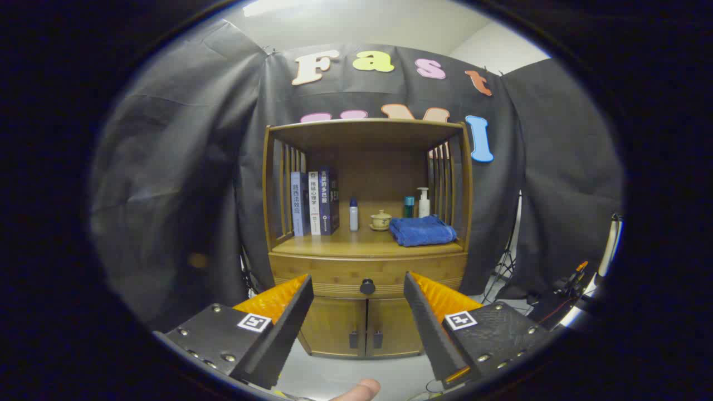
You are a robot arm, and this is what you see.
Give the depth of the spot at pixel (436, 146) relative to the camera. about 62.5 centimetres
What's the range from the camera to the spot at pixel (480, 250)? about 84.8 centimetres
Let me know the depth of the spot at pixel (361, 285). about 41.1 centimetres
Tell me the distance from the viewpoint to the spot at pixel (351, 242). about 54.7 centimetres
How far away does the spot at pixel (458, 133) sit from the point where this was shot? about 43.5 centimetres
